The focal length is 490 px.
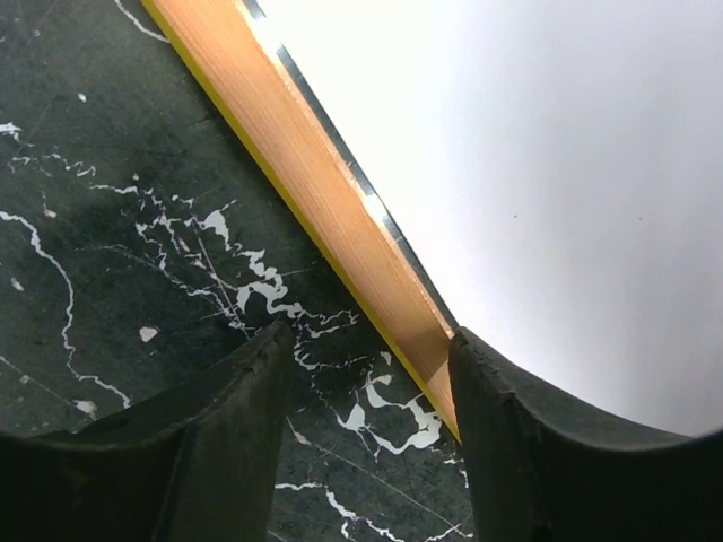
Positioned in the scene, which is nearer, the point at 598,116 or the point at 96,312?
the point at 96,312

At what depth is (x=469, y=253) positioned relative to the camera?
164 millimetres

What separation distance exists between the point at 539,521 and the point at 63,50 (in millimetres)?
139

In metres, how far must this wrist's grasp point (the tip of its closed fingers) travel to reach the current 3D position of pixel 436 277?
0.031

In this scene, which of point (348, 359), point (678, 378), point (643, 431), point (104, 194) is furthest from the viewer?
point (678, 378)

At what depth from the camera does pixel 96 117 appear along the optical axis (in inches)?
4.82

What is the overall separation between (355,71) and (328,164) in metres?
0.030

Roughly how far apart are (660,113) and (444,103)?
93 millimetres

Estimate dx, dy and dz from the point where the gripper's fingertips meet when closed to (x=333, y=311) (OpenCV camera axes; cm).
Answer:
(-1.1, -0.6, 0.7)

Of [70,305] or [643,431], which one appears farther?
[70,305]

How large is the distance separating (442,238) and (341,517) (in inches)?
4.26

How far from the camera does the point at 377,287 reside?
142 millimetres

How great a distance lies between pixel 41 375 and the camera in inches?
5.23

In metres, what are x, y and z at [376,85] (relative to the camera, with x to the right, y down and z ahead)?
(0.004, -0.053, 0.139)

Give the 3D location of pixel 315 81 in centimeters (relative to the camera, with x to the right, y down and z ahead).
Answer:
(-1.2, -5.1, 13.3)

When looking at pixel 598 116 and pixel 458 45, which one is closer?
pixel 458 45

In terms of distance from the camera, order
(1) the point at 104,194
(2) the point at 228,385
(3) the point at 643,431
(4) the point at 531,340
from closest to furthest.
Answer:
(3) the point at 643,431 < (2) the point at 228,385 < (1) the point at 104,194 < (4) the point at 531,340

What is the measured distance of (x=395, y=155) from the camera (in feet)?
0.480

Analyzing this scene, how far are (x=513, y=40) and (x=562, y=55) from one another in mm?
20

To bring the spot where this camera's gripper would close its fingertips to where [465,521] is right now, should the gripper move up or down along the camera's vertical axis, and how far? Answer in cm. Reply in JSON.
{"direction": "down", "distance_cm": 8.5}

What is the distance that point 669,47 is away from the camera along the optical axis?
0.567 ft

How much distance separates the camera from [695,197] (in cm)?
19.7

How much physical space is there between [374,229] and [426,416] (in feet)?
0.264

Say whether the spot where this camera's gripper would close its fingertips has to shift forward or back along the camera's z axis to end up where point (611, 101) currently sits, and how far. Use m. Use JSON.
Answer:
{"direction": "forward", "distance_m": 0.021}

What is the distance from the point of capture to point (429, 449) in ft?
0.603

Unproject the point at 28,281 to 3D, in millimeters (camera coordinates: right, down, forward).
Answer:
(-85, 3, 126)

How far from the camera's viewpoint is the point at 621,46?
16.5 cm
